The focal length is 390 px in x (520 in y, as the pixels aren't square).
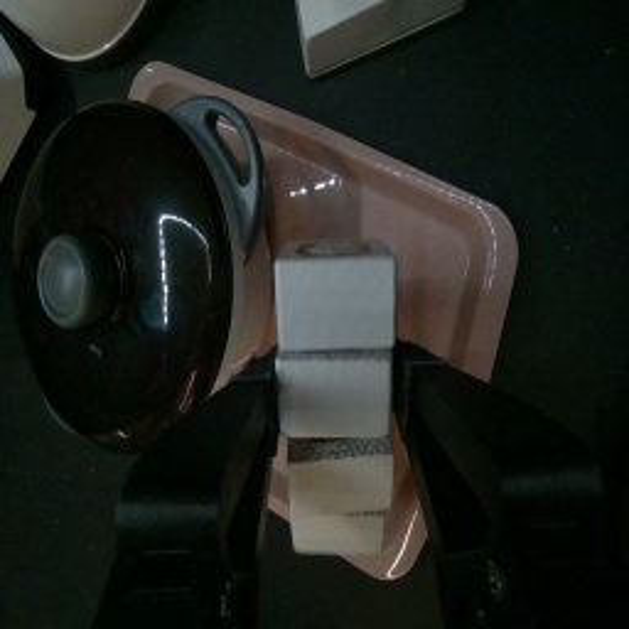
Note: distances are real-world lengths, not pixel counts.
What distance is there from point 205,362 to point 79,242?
0.048m

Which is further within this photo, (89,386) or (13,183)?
(13,183)

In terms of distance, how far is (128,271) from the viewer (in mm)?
128

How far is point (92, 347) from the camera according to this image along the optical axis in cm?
13.8

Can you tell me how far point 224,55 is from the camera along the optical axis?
195mm

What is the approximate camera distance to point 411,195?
167 mm

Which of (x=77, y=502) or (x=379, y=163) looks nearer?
(x=379, y=163)

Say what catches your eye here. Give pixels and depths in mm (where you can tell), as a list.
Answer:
- black lidded pot (124,271): 127 mm
- white sushi roll (332,332)
- pinkish plate (468,246): 167 mm

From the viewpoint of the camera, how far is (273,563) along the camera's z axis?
0.651 feet

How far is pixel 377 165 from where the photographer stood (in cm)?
16.5

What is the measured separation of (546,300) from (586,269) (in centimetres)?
1.8

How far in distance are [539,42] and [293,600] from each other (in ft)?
0.739

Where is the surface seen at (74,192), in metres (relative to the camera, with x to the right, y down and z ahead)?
(-0.085, -0.031, 0.134)

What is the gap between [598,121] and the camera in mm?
158

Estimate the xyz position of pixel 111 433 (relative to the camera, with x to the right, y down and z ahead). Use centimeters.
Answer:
(-7.4, 3.3, 13.9)

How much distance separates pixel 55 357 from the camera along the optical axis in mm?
145

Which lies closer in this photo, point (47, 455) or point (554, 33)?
point (554, 33)

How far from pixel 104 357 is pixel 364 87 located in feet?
0.460
